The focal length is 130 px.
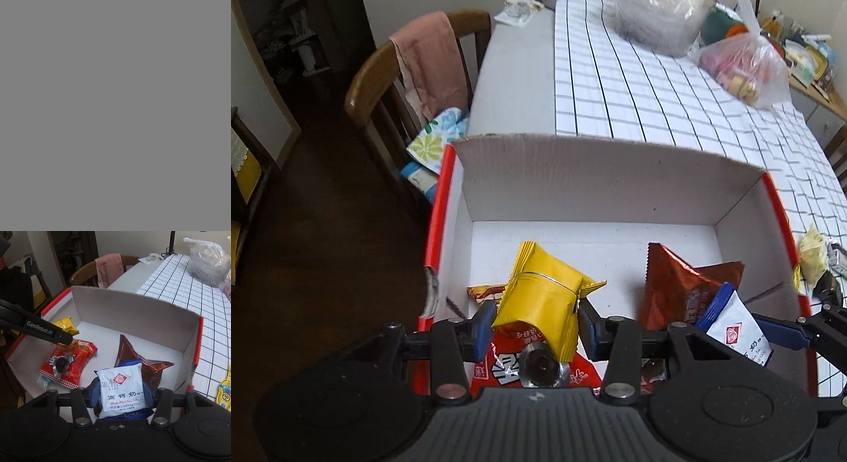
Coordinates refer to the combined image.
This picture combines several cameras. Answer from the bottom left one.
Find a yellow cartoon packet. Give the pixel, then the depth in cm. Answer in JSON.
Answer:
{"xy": [229, 391], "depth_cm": 18.2}

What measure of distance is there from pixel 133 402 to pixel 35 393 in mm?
124

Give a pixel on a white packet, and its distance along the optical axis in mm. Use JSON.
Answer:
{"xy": [123, 389], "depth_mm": 131}

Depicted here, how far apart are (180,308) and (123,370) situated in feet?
0.454

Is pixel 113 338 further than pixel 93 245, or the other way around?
pixel 93 245

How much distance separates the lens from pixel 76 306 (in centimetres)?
31.1

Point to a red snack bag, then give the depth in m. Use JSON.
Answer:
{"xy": [70, 364], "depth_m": 0.233}

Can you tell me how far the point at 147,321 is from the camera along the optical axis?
24.8cm

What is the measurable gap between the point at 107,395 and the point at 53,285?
2.085 meters

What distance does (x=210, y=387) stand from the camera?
205mm

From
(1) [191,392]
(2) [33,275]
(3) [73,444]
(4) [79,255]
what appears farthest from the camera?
(4) [79,255]

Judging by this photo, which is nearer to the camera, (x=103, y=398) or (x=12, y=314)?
(x=12, y=314)

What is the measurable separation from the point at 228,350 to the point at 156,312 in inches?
8.85

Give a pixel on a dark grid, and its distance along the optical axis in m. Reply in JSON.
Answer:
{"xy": [222, 330], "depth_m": 0.283}

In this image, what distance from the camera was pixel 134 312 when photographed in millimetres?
247

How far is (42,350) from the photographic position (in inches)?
9.92

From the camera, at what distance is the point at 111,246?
2.803ft

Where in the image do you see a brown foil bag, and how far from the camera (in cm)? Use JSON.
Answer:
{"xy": [128, 353], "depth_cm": 20.3}

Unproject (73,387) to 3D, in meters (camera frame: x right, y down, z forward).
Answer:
(-0.075, 0.072, 0.221)

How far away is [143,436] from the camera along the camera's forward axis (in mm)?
45

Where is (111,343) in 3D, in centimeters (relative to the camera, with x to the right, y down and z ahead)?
(-0.9, -0.6, 29.4)

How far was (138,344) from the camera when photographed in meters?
0.284
